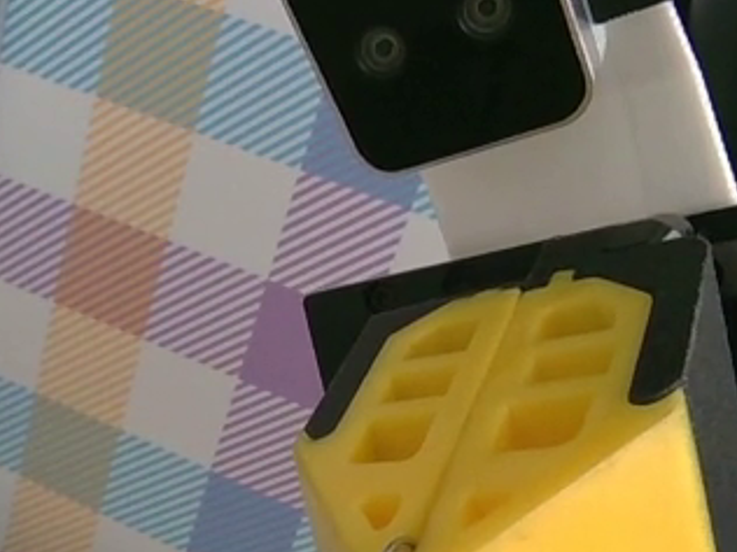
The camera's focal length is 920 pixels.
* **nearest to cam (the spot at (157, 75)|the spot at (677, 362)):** spot at (677, 362)
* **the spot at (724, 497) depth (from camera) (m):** 0.109
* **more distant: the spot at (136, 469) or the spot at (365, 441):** spot at (136, 469)
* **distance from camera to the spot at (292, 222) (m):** 0.701
